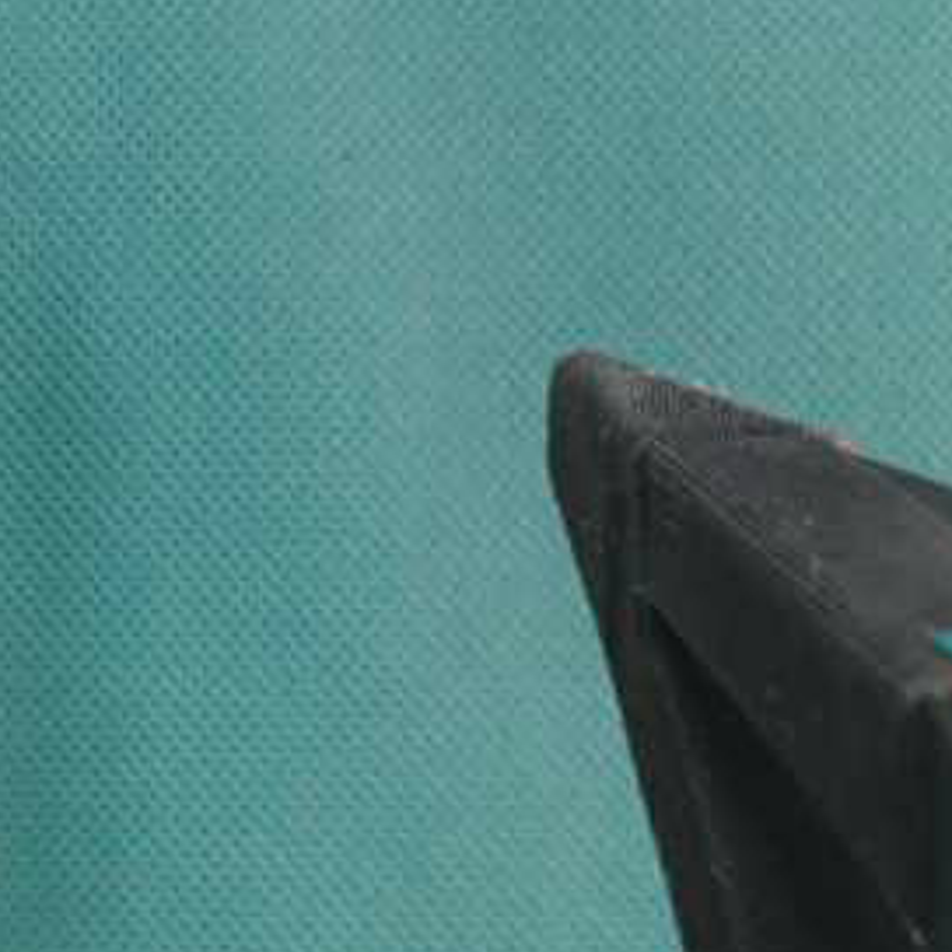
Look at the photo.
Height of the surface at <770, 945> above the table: 115 millimeters.
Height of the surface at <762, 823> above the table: 115 millimeters.
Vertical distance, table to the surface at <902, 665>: 147 millimeters.
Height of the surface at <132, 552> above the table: 0 millimeters.
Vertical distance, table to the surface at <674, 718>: 107 millimeters.
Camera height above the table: 222 millimeters.
